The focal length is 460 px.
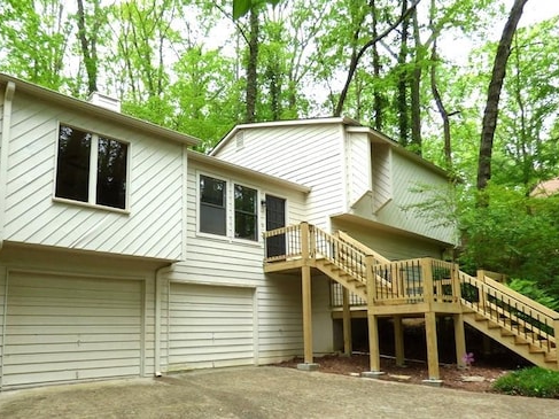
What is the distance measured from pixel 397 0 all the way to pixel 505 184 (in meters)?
9.99

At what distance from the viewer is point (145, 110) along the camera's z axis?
777 inches

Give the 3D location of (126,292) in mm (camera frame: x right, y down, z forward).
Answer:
(-3022, 1635, 8836)

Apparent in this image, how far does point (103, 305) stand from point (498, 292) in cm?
782

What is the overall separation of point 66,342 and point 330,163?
7.75m

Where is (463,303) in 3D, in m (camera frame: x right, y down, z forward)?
(3.71, 1.91, 9.49)

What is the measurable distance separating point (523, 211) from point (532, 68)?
898 centimetres

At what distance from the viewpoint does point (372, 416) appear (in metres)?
5.71

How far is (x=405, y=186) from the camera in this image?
14.1m

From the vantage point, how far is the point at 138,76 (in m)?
24.0

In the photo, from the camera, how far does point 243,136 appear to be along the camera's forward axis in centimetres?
1458

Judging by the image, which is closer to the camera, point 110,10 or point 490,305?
point 490,305

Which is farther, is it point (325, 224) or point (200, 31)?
point (200, 31)

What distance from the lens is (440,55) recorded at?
2286 cm

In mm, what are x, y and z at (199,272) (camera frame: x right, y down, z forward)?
(-1800, 1411, 10079)

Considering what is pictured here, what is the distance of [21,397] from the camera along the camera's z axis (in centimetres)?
644

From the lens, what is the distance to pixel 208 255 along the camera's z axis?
33.9 feet

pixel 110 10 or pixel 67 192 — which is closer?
pixel 67 192

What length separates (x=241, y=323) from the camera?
36.0 feet

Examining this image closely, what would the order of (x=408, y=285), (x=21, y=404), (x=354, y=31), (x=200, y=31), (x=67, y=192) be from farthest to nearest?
(x=200, y=31), (x=354, y=31), (x=408, y=285), (x=67, y=192), (x=21, y=404)

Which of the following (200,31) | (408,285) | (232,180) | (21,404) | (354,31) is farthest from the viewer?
(200,31)

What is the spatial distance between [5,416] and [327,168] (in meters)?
9.21

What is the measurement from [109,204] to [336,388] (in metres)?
5.06
